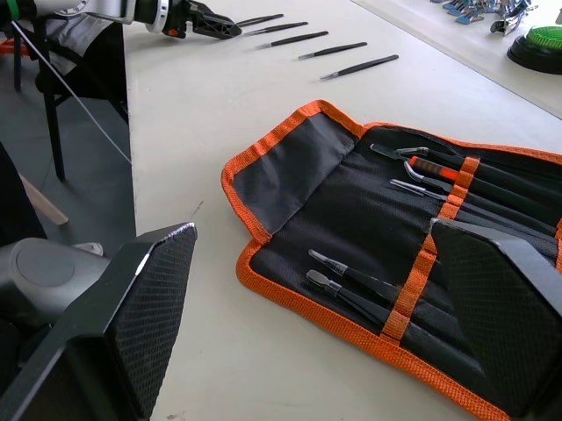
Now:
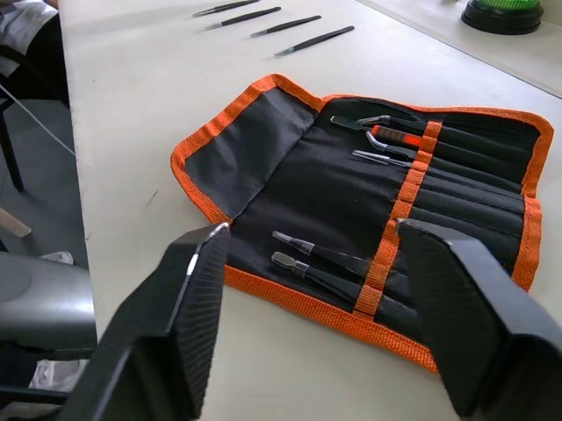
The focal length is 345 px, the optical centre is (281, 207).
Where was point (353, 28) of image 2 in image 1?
[397, 57]
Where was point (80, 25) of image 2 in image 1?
[142, 37]
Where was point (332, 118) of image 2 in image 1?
[371, 146]
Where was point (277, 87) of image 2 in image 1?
[321, 112]
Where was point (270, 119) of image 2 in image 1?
[313, 142]
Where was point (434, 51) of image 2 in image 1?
[477, 86]
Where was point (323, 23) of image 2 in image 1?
[368, 50]
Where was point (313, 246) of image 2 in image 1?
[347, 267]
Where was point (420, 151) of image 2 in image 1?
[455, 185]
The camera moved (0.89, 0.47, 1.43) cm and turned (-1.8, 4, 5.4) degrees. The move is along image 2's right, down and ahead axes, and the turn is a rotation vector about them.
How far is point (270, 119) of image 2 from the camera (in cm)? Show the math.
Match in image 1: (313, 142)
Lens distortion: small
Without the rotation = (313, 142) rotated by (1.8, -4, -5.4) degrees = (282, 129)
Parallax in x = 282 − 270 = 12 px
Pixels from centre = 282 − 281 = 1 px
Depth = (focal length × move right − pixels from centre × move ahead) ÷ parallax = (345 × 0.89 − 1 × 1.43) ÷ 12 = (307.05 − 1.43) ÷ 12 = 305.62 ÷ 12 = 25.5 cm
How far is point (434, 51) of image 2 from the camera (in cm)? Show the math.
Match in image 1: (477, 86)
Lens distortion: small
Without the rotation = (477, 86) rotated by (1.8, -4, -5.4) degrees = (436, 62)
Parallax in y = 62 − 51 = 11 px
Pixels from centre = 62 − 207 = -145 px
Depth = (focal length × move down − pixels from centre × move ahead) ÷ parallax = (345 × 0.47 − (-145) × 1.43) ÷ 11 = (162.15 − (-207.35)) ÷ 11 = 369.5 ÷ 11 = 33.6 cm
